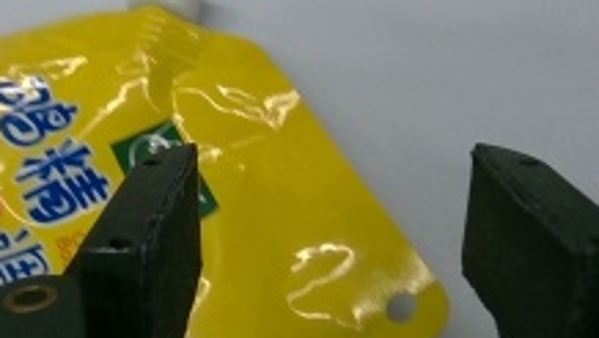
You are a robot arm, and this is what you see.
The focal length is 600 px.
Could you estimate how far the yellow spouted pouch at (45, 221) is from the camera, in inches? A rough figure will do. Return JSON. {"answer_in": 6}
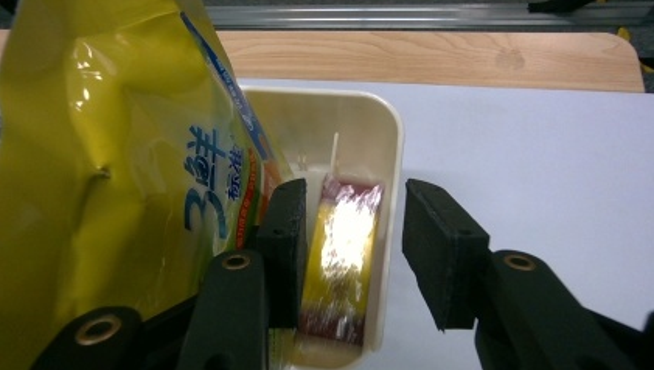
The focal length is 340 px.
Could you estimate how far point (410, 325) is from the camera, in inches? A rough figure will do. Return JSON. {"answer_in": 9}
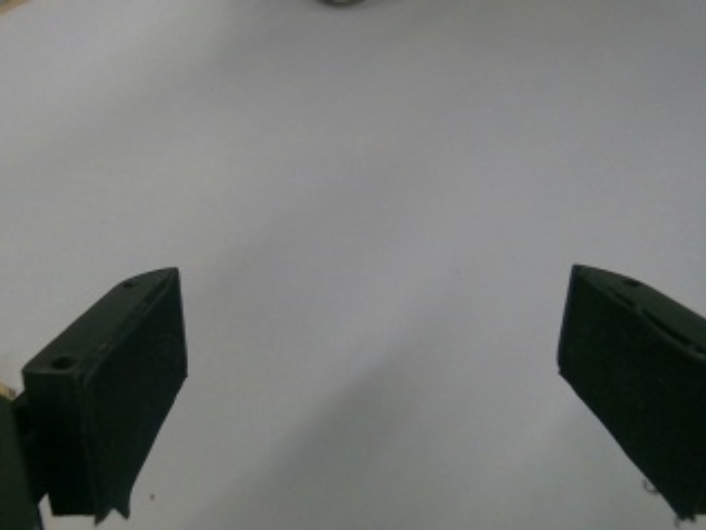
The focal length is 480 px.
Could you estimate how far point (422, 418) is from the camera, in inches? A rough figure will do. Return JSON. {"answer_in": 6}
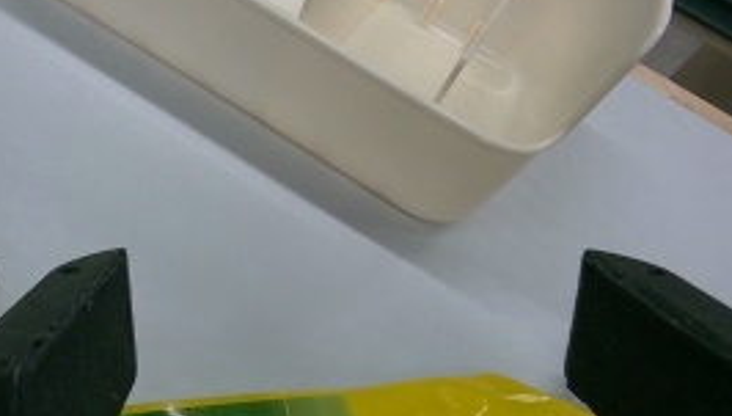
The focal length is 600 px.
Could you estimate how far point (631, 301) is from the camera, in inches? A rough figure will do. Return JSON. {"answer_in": 3}
